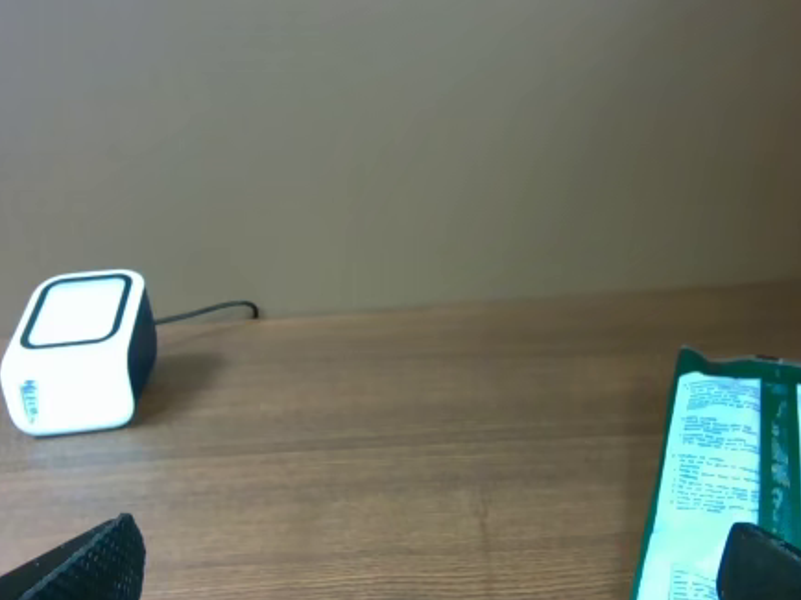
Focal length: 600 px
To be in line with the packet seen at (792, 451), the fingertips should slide 0.200 metres right.
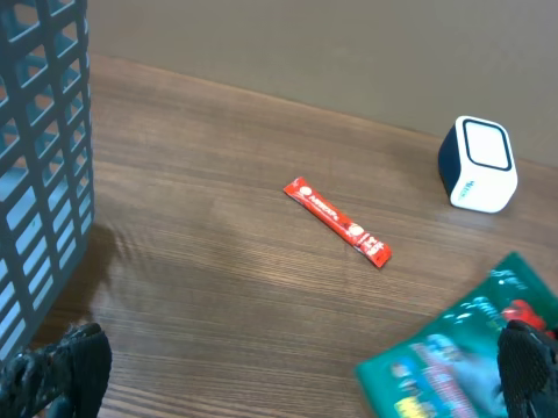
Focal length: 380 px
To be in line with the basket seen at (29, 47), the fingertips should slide 0.132 metres left.
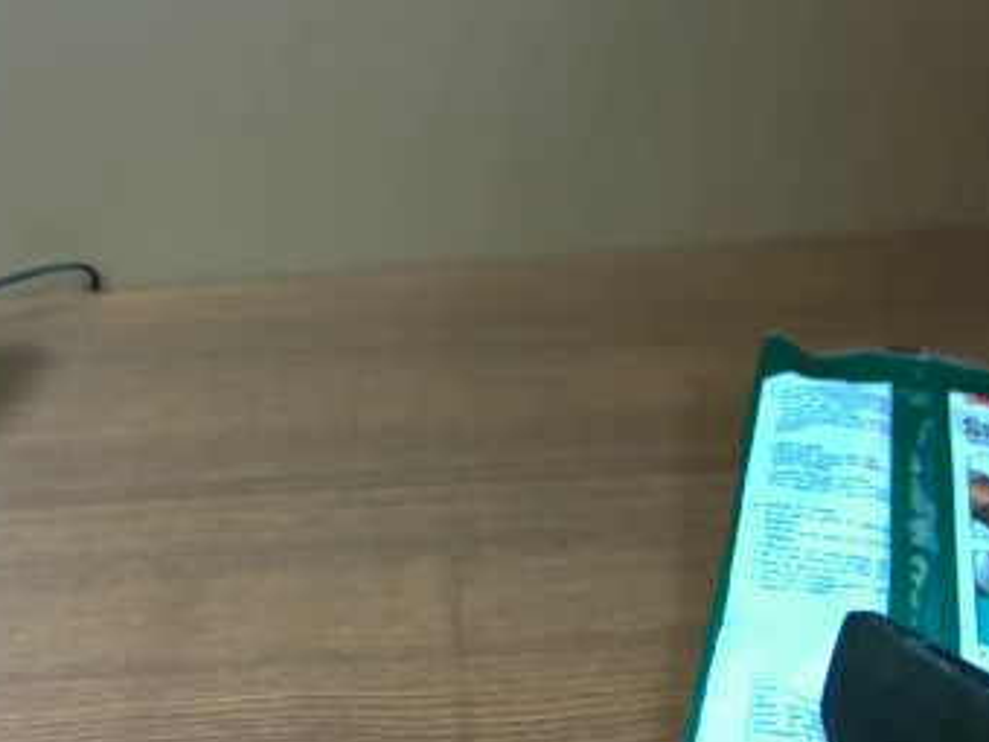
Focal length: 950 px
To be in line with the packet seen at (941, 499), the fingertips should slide 0.200 metres right.
